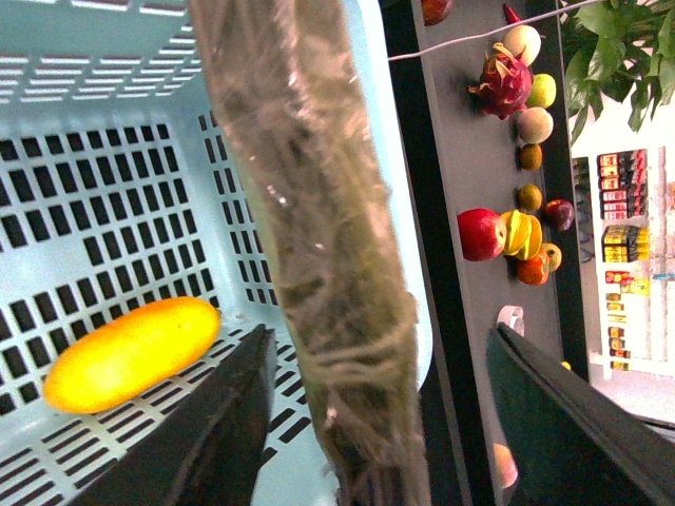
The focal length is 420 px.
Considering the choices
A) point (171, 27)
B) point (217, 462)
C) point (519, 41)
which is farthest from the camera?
point (519, 41)

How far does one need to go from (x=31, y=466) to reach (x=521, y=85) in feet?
2.85

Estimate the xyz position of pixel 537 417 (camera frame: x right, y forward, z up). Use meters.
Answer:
(0.038, 0.079, -0.030)

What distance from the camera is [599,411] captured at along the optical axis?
7.0 centimetres

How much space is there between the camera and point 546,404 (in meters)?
0.08

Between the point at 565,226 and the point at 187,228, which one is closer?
the point at 187,228

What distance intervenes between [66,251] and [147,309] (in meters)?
0.07

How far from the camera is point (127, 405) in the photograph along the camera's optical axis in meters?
0.30

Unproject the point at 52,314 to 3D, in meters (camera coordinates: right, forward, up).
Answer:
(-0.202, 0.296, -0.039)

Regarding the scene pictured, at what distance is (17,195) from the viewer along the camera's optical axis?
10.94 inches

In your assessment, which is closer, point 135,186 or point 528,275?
point 135,186

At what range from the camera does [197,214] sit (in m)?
0.37

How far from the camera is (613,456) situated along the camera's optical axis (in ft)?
0.20

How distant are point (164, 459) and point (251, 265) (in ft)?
1.02

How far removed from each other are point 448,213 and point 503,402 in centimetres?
54.5

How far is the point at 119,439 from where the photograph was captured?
10.56 inches

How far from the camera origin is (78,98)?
11.44 inches

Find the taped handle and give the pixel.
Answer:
(317, 242)

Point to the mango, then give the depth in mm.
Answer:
(132,353), 288 mm
